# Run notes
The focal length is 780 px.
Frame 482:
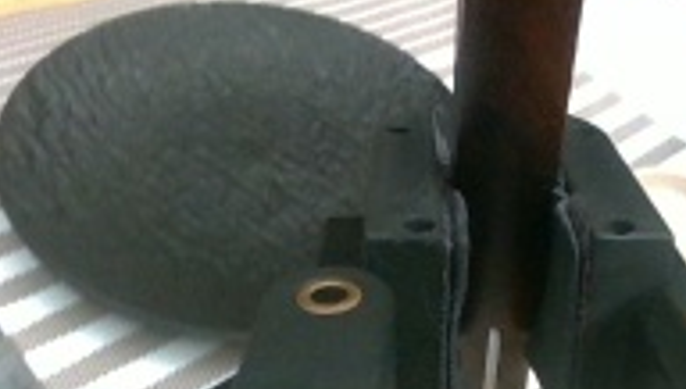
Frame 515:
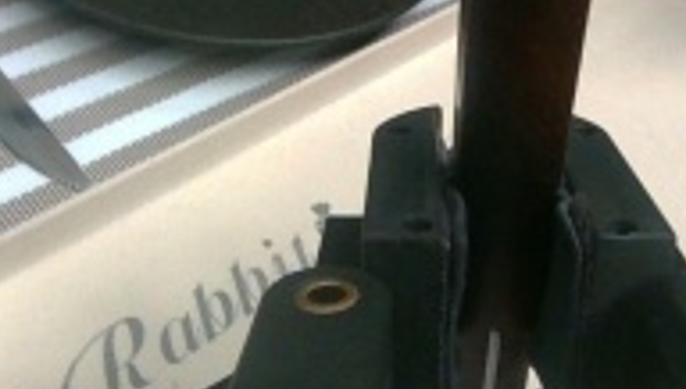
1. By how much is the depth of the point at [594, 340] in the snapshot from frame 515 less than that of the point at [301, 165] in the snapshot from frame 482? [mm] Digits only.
273
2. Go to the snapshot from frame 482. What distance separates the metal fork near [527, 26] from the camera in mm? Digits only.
74
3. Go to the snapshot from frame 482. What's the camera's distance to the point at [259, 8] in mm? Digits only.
410
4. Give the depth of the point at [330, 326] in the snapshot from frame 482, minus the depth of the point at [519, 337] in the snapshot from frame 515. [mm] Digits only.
-24
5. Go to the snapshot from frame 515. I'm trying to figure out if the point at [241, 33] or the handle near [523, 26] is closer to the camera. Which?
handle near [523, 26]
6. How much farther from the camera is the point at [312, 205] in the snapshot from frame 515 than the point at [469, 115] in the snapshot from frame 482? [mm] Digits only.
178
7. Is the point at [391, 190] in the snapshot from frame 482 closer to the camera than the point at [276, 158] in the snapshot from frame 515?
Yes.
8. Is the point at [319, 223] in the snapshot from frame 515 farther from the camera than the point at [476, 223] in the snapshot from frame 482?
Yes.
